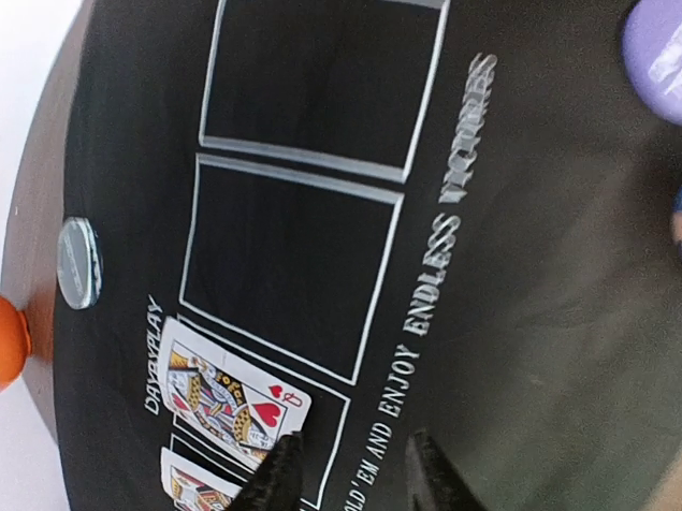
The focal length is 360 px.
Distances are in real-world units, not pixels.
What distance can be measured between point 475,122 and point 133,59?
18.5 centimetres

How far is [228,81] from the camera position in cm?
14.2

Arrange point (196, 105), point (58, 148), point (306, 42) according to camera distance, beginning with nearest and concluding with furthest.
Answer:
point (306, 42)
point (196, 105)
point (58, 148)

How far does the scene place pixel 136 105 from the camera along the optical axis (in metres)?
0.165

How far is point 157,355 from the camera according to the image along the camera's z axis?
0.176 metres

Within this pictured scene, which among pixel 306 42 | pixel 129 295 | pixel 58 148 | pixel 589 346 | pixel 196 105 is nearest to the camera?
pixel 589 346

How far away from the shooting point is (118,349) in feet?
0.627

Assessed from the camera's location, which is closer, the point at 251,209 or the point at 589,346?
the point at 589,346

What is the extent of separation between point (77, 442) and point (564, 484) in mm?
339

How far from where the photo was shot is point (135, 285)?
17.9 cm

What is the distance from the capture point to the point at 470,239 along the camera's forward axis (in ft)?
0.358

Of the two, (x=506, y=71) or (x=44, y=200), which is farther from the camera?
(x=44, y=200)

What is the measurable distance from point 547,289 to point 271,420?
0.122 metres

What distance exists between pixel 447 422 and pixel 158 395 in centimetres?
15.9

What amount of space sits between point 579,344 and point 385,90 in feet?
0.352

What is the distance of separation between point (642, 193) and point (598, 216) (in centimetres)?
1.8

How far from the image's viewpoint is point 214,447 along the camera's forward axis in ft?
0.536

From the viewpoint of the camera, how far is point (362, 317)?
0.412 ft

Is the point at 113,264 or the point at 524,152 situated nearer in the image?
the point at 524,152

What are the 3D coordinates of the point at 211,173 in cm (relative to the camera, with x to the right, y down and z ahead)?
(-5.8, -3.6, 15.0)

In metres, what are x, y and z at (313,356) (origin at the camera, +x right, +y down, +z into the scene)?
(-0.011, 0.039, 0.135)

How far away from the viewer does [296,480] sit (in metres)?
0.086

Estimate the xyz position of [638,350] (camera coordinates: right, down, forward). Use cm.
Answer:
(9.7, 3.0, 8.7)
